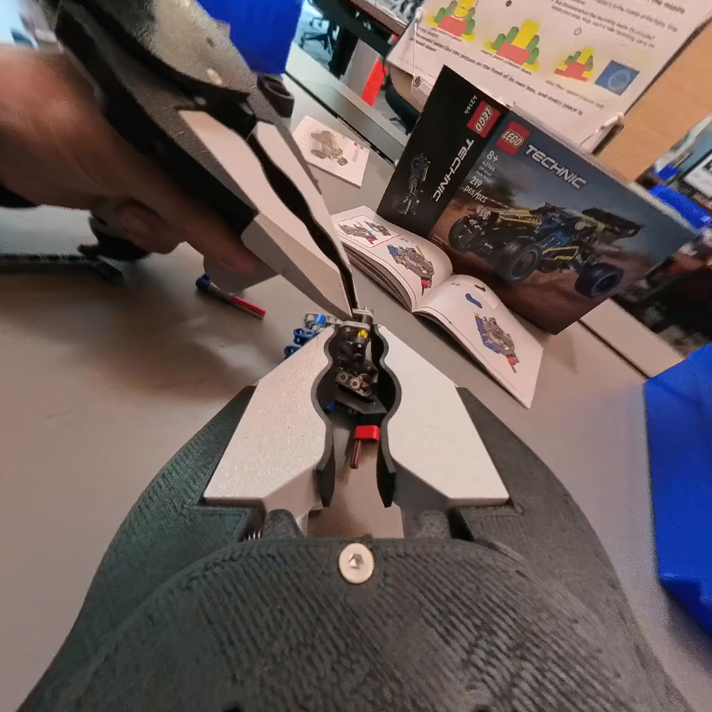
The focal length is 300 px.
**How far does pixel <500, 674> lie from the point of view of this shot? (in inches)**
1.5 in, roughly.

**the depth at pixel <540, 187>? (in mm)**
Depth: 271 mm.

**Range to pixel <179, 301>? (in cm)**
Roughly 19.0 cm from the viewpoint.

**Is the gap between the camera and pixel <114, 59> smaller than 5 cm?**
Nope.

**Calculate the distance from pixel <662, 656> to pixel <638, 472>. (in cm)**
That's roughly 13.9 cm.

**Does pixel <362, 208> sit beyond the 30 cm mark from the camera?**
Yep.

